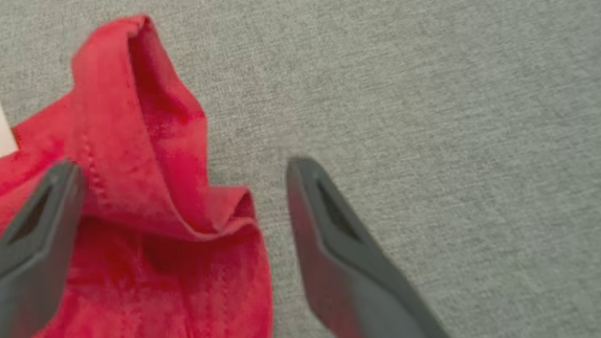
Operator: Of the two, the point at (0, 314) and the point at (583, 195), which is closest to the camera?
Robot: The point at (0, 314).
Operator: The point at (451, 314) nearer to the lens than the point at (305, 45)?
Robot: Yes.
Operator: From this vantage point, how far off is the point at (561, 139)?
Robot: 0.176 m.
